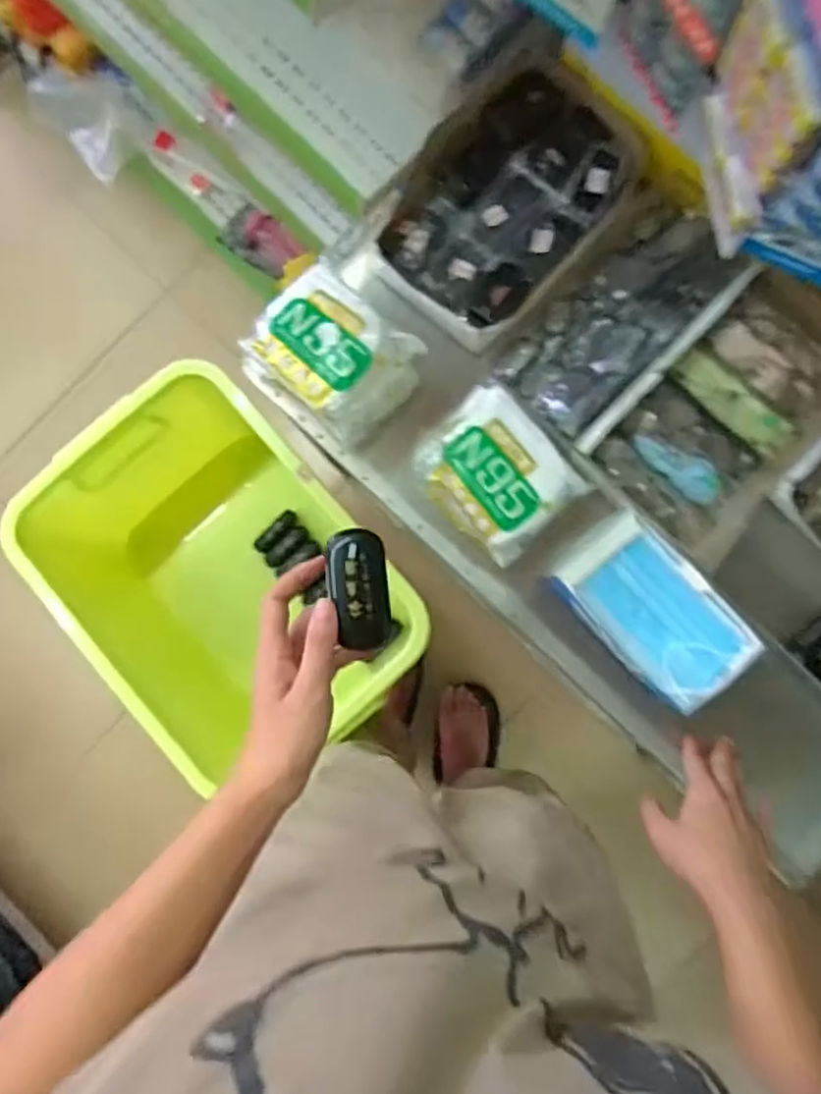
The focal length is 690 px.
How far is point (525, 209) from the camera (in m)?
0.702
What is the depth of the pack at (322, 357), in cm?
70.3
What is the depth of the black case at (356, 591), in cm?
49.3
